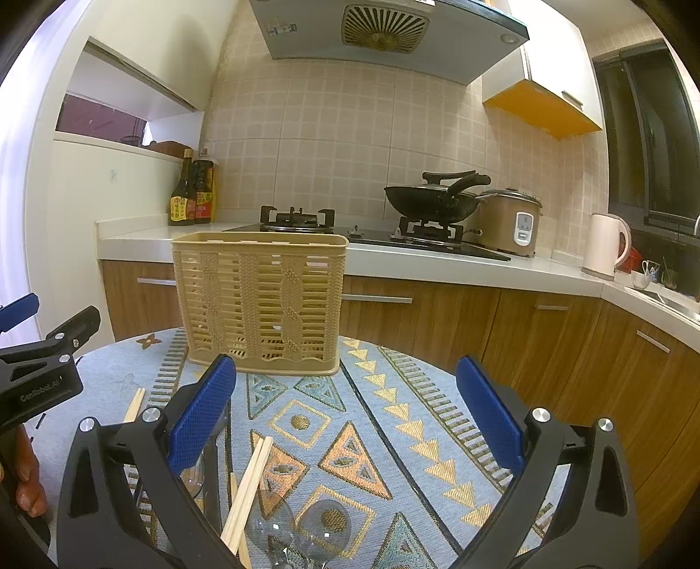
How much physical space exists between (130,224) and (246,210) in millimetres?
515

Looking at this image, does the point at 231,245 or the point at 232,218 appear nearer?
the point at 231,245

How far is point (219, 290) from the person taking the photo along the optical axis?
0.821ft

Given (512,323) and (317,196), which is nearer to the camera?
(512,323)

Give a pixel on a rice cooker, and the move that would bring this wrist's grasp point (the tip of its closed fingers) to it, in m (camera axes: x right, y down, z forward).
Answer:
[510, 221], offset (0.604, -0.275, 0.732)

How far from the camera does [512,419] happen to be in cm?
6.5

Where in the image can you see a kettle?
[606,245]

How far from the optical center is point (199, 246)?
0.233m

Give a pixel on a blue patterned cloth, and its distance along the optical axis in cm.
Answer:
(394,420), 23.0 cm

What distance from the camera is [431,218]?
76.5 centimetres

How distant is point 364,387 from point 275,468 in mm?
136

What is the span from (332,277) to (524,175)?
129.7 cm

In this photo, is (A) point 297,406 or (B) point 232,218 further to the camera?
(B) point 232,218

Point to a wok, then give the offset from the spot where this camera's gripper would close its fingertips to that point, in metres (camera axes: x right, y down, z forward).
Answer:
(433,197), offset (0.234, -0.279, 0.563)

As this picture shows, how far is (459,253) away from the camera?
617 mm

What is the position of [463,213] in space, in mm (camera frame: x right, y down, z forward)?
(346, -215, 740)

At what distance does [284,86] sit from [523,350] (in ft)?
4.260

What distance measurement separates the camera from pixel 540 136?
987 mm

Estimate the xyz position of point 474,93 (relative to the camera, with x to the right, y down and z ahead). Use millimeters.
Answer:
(593, -900, 928)

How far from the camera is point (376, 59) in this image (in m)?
0.842

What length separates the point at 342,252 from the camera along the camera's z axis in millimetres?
253
